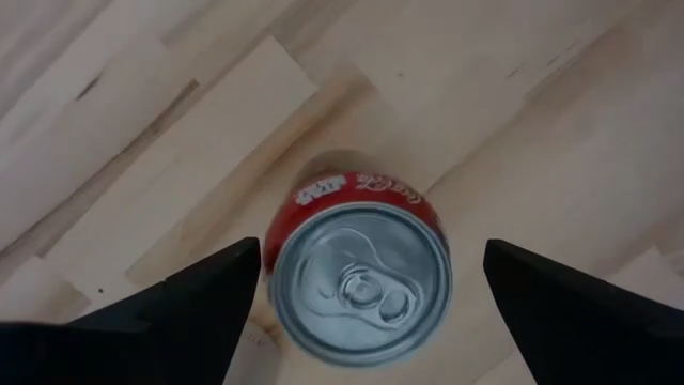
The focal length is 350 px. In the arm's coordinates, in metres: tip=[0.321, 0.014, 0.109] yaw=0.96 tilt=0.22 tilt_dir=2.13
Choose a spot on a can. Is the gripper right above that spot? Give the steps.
Can: pixel (357, 263)
Where the gripper would land: (376, 256)
Gap right in the picture ≈ -0.006 m
Gap up in the picture ≈ -0.002 m
Picture right, in the arm's axes = (cos(yaw), sin(yaw)) = (cos(0.96), sin(0.96)) = (0.574, 0.819)
Picture up, in the arm's axes = (-sin(yaw), cos(yaw)) = (-0.819, 0.574)
Move = gap right × picture right + gap up × picture up = -0.006 × (0.574, 0.819) + (-0.002) × (-0.819, 0.574) = (-0.002, -0.006) m
New position = tip + move = (0.321, 0.014) + (-0.002, -0.006) = (0.319, 0.008) m
Length of the move = √((-0.002)² + (-0.006)²) = 0.006 m
Lined up (within 0.02 m)? 0.006 < 0.02, so yes
